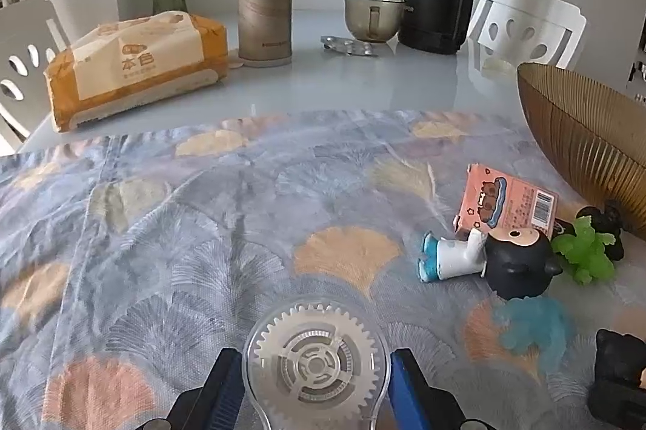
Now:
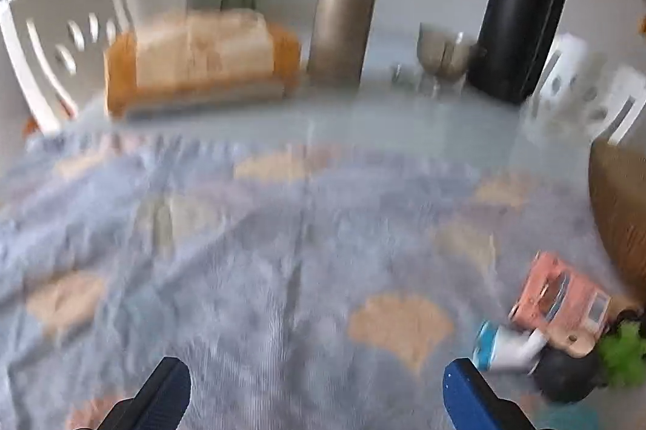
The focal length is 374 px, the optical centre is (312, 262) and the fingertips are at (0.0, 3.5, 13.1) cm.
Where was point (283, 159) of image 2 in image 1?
[221, 132]
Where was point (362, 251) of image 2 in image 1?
[301, 196]
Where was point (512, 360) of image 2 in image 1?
[459, 263]
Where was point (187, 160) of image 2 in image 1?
[132, 150]
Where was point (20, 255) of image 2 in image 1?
out of view
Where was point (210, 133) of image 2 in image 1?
[152, 125]
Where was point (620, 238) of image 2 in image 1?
[561, 146]
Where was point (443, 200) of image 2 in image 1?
[378, 143]
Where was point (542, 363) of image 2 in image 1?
[490, 262]
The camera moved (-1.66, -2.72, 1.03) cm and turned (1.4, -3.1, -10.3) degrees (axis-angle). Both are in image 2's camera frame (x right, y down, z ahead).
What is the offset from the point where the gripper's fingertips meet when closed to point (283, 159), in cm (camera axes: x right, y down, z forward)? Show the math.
Match in image 1: (221, 132)
Lens distortion: too large to triangulate
Depth: about 27.3 cm
Right of the camera: about -2.2 cm
Down from the camera: about -7.7 cm
From the fingertips = (right, down, depth) - fingertips = (-2.2, -7.7, 27.3) - (0.0, 3.5, 13.1) = (-2.2, -11.2, 14.2) cm
Is that point where the fingertips would close? no
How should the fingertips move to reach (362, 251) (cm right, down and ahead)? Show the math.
Match in image 1: (301, 196)
Lens distortion: small
Corrected for the turn = (301, 196) rotated by (-1.4, 3.1, 10.3) degrees = (332, 206)
Shift in y = 206 - 251 = -45 px
Pixels from centre = 206 - 262 = -56 px
Depth = (focal length * move down - pixels from centre * move ahead) / shift = (374 * (-2.72) - (-56) * 1.03) / (-45) = (-1017.28 - (-57.68)) / (-45) = -959.6 / (-45) = 21.3 cm
Right of the camera = (x - centre x) * depth / focal length = (362 - 312) * 21.3 / 374 = 2.8 cm
Down from the camera = (y - centre y) * depth / focal length = (251 - 262) * 21.3 / 374 = -0.6 cm
From the fingertips = (right, down, depth) - fingertips = (2.8, -0.6, 21.3) - (0.0, 3.5, 13.1) = (2.8, -4.1, 8.2) cm
Is that point where the fingertips would close? no
